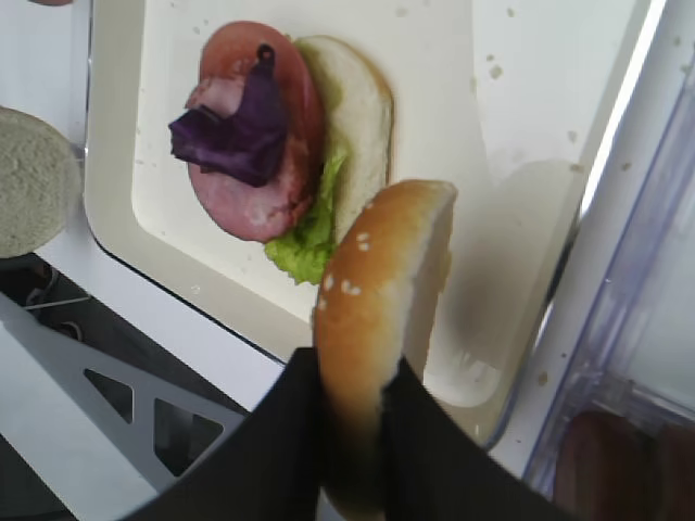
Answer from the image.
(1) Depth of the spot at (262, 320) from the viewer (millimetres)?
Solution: 256
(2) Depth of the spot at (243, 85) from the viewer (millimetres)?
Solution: 190
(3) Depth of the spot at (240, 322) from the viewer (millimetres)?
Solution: 254
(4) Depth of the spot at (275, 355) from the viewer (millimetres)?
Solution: 237
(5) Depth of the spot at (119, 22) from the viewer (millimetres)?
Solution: 276
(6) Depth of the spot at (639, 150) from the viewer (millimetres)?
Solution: 167
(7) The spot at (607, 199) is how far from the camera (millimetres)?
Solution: 174
